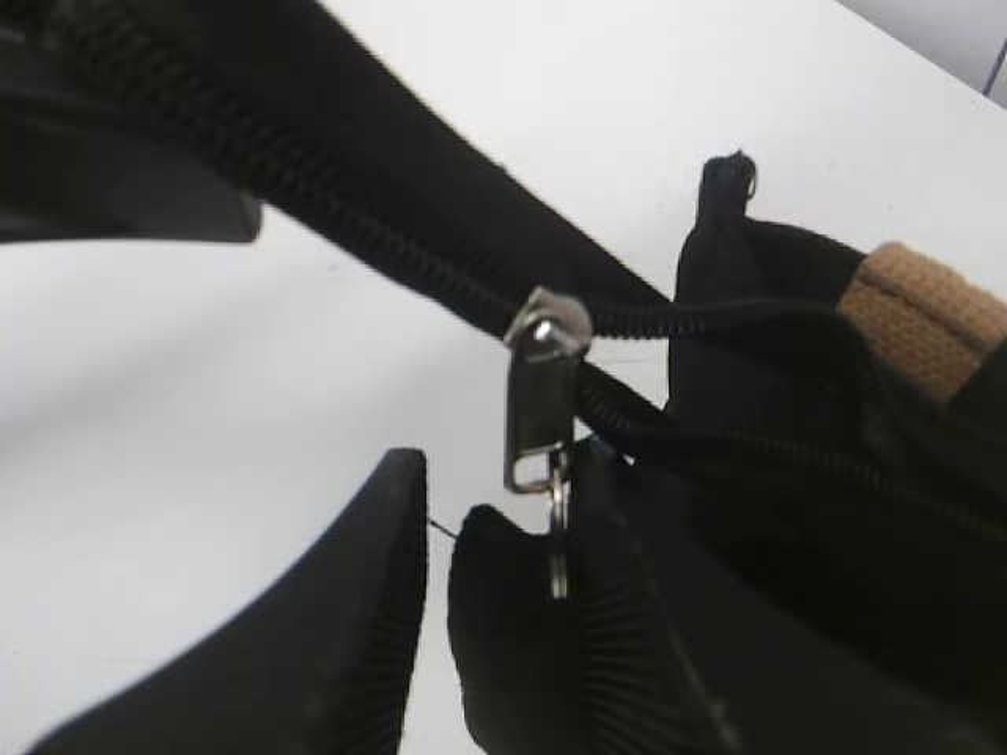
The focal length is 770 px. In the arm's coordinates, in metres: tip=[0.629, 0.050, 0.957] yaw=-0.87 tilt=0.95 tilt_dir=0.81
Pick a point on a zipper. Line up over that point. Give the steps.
Zipper: pixel (543, 395)
Where the gripper would land: (566, 650)
Error right in the image: about 0.010 m, after correcting for the viewing angle (in raw pixels, the point is left of the landing spot)
Error up in the image: about 0.010 m
Image right, in the arm's axes = (cos(yaw), sin(yaw)) = (cos(-0.87), sin(-0.87)) = (0.645, -0.764)
Image up, in the arm's axes = (-sin(yaw), cos(yaw)) = (0.764, 0.645)
Move = error right * image right + error up * image up = 0.010 * (0.645, -0.764) + 0.010 * (0.764, 0.645) = (0.014, -0.001) m
New position = tip + move = (0.629, 0.050) + (0.014, -0.001) = (0.643, 0.049) m
Length of the move = sqrt(0.014^2 + (-0.001)^2) = 0.014 m
Lined up to begin with (within 0.02 m)? 0.014 < 0.02, so yes
